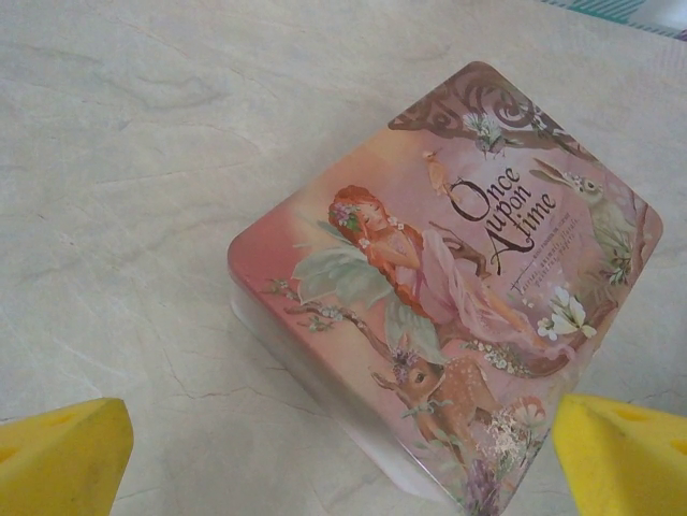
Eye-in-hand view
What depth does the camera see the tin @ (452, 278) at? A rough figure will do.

229 mm

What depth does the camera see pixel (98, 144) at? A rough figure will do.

301 mm

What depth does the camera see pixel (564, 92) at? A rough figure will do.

454 mm

